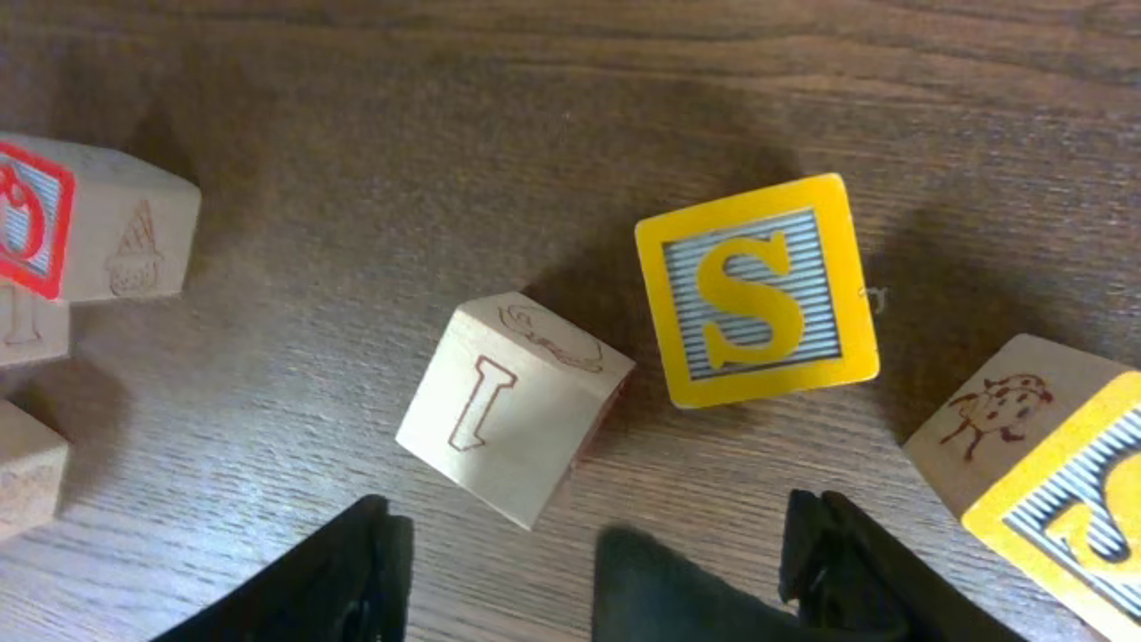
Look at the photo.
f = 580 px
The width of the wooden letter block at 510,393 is 0.03 m.
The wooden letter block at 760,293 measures 0.03 m across.
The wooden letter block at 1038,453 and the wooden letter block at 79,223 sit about 0.18 m from each other.
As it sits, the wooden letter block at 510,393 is 0.03 m tall.
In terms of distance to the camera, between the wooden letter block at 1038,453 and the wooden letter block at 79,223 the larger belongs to the wooden letter block at 79,223.
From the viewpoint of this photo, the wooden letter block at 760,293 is 0.09 m away.
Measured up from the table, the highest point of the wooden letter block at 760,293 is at 0.03 m.
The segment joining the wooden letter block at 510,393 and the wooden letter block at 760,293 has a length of 0.04 m.
